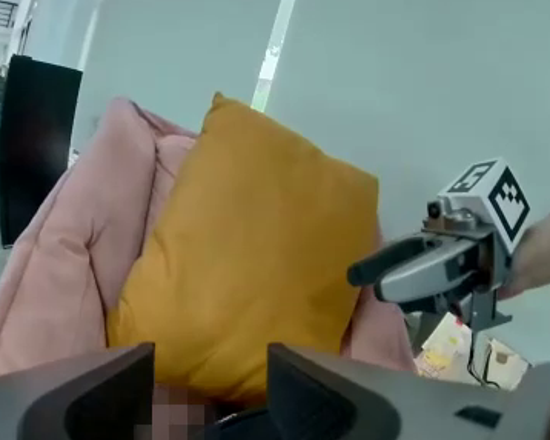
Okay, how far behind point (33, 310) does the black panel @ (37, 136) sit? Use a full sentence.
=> The depth of the black panel @ (37, 136) exceeds that of point (33, 310) by 0.610m.
